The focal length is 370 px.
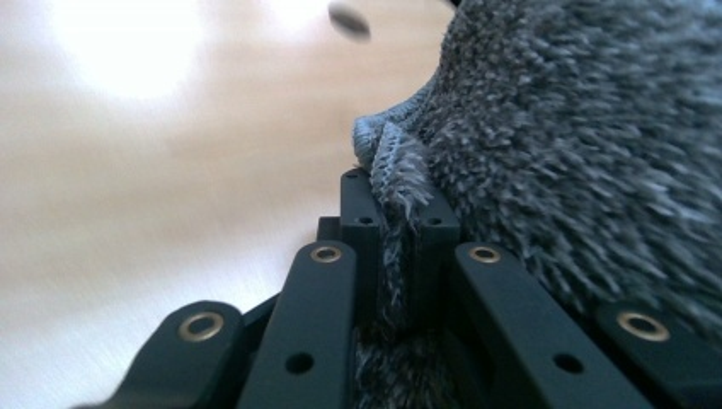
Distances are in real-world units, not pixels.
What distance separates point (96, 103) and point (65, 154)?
0.131 ft

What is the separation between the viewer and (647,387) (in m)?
0.052

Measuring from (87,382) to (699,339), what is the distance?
184 millimetres

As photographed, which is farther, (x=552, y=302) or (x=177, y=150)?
(x=177, y=150)

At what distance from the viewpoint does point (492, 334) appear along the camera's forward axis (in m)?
0.060

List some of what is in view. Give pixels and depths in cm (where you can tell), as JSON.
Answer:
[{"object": "grey fleece garment", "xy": [579, 145]}, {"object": "pale wooden table", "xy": [169, 171], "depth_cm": 20.5}]

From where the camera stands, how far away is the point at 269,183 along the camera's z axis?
230mm

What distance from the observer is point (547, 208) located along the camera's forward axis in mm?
80

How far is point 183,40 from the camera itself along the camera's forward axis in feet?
0.878

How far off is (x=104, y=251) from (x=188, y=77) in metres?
0.135

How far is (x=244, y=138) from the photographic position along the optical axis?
0.240 metres

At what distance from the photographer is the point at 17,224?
159mm

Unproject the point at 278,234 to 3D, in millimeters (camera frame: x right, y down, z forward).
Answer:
(-47, 17, 212)

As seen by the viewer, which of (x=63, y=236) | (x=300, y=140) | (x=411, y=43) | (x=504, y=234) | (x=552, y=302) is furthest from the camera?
(x=411, y=43)

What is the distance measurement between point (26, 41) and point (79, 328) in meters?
0.175

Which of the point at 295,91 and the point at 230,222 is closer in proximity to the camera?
the point at 230,222

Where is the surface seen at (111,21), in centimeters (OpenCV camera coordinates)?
(-16.8, -12.4, 24.7)

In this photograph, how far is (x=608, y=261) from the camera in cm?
7.1
